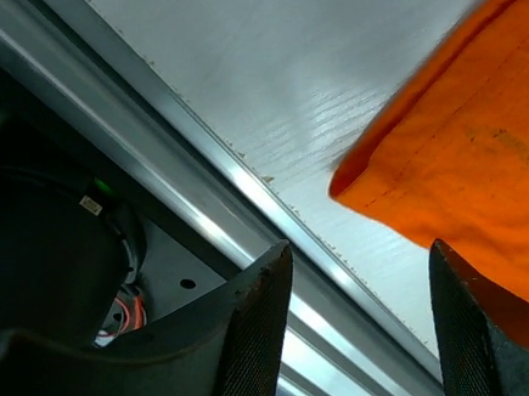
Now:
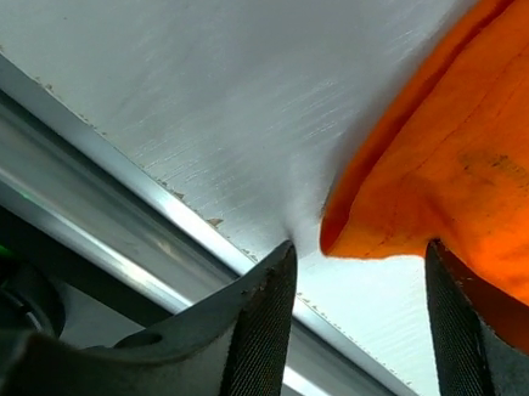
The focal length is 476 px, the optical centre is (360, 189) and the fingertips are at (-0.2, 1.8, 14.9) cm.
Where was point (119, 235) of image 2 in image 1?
[192, 187]
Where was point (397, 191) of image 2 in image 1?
[410, 153]
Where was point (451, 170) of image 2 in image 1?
[459, 140]
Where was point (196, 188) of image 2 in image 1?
[255, 150]
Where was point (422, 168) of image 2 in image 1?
[433, 136]
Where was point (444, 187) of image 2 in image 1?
[453, 154]
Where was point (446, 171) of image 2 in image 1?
[455, 141]
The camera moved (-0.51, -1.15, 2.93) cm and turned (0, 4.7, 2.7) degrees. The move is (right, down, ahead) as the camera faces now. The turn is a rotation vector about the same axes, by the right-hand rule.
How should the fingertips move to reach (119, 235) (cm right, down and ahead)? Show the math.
In image 1: (192, 187)
Lens distortion: small
With the camera's turn undone = (192, 187) rotated by (0, -4.7, -2.7) degrees = (147, 196)
Disparity in y = 196 − 235 = -39 px
Pixels from centre = 196 − 189 = 7 px
Depth = (focal length × move down − pixels from centre × move ahead) ÷ disparity = (476 × (-1.15) − 7 × 2.93) ÷ (-39) = (-547.4 − 20.51) ÷ (-39) = -567.91 ÷ (-39) = 14.6 cm
Right of the camera = (x − centre x) × depth ÷ focal length = (119 − 360) × 14.6 ÷ 476 = -7.4 cm
Down from the camera = (y − centre y) × depth ÷ focal length = (235 − 189) × 14.6 ÷ 476 = 1.4 cm
From the fingertips = (right, down, depth) − fingertips = (-7.4, 1.4, 14.6) − (-0.2, 1.8, 14.9) = (-7.2, -0.4, -0.3) cm
Is that point where the fingertips would close? no
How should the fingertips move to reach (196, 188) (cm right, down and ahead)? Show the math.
In image 1: (255, 150)
Lens distortion: small
With the camera's turn undone = (255, 150) rotated by (0, -4.7, -2.7) degrees = (211, 155)
Disparity in y = 155 − 188 = -33 px
Pixels from centre = 155 − 189 = -34 px
Depth = (focal length × move down − pixels from centre × move ahead) ÷ disparity = (476 × (-1.15) − (-34) × 2.93) ÷ (-33) = (-547.4 − (-99.62)) ÷ (-33) = -447.78 ÷ (-33) = 13.6 cm
Right of the camera = (x − centre x) × depth ÷ focal length = (196 − 360) × 13.6 ÷ 476 = -4.7 cm
Down from the camera = (y − centre y) × depth ÷ focal length = (188 − 189) × 13.6 ÷ 476 = 0.0 cm
From the fingertips = (right, down, depth) − fingertips = (-4.7, 0.0, 13.6) − (-0.2, 1.8, 14.9) = (-4.5, -1.8, -1.3) cm
Is that point where the fingertips would close? no
